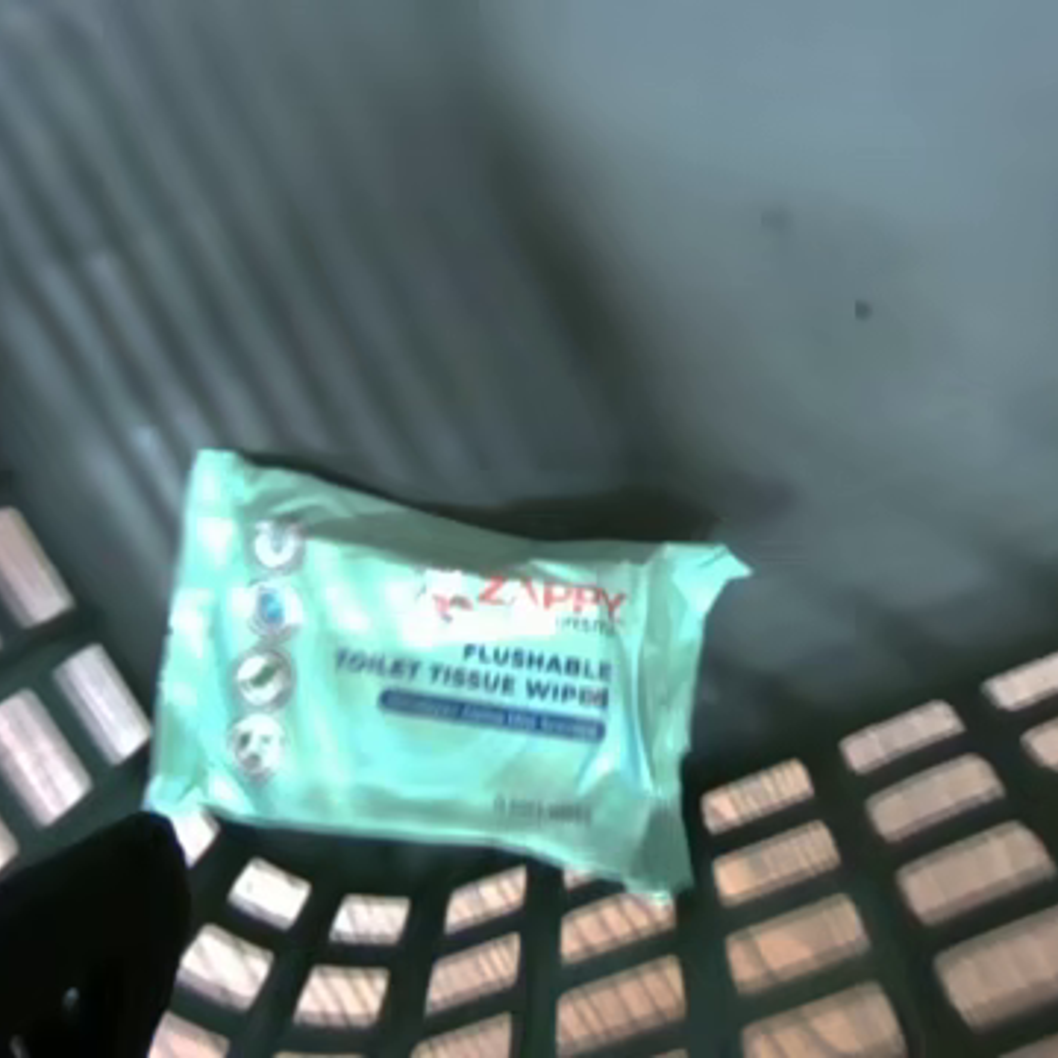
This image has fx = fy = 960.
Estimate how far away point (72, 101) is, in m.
0.206
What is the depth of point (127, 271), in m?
0.214
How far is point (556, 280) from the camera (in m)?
0.217
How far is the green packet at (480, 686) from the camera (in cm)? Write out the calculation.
Actual size ≈ 12.2 cm
Edge pixels: (168, 628), (688, 726)
Apparent size = √((688 − 168)² + (726 − 628)²) = 529 px
Distance = focal length × actual size / apparent size = 960 × 12.2 / 529 = 22.1 cm
